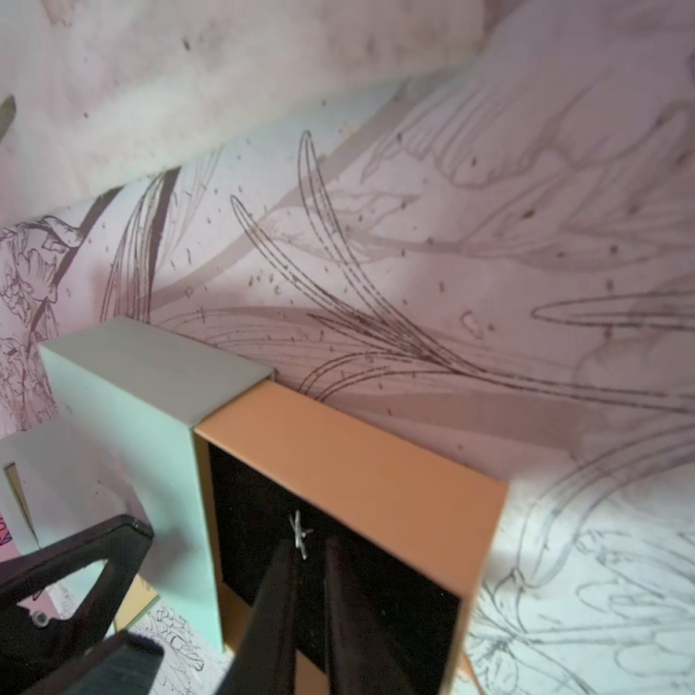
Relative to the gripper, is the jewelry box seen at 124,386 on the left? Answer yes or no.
yes
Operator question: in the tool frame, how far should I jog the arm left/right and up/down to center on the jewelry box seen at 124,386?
5.8 centimetres left and 2.2 centimetres up
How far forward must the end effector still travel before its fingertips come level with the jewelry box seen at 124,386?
4.0 centimetres
